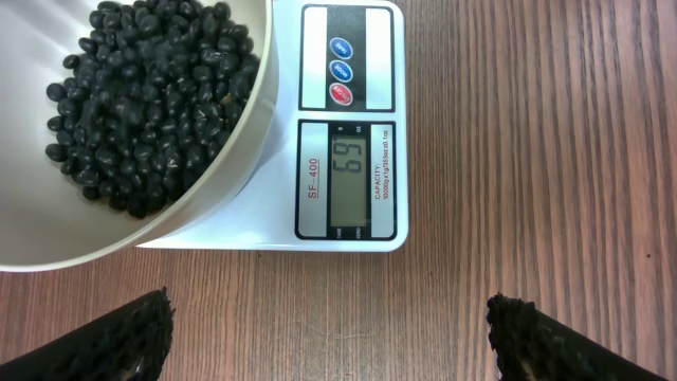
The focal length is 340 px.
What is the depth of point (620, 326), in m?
0.188
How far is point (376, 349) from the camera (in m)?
0.196
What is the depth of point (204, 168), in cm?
16.5
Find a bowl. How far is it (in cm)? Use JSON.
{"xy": [61, 231], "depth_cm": 15.7}
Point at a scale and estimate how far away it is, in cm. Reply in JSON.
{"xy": [321, 201], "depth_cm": 19.1}
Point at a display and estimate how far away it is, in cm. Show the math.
Location: (349, 146)
Edge pixels: (348, 226), (349, 136)
Apparent size = sqrt((349 - 348)^2 + (226 - 136)^2) = 90 px
Real size: about 5.1 cm
Distance from the camera = focal length * real size / apparent size = 340 * 5.1 / 90 = 19.3 cm
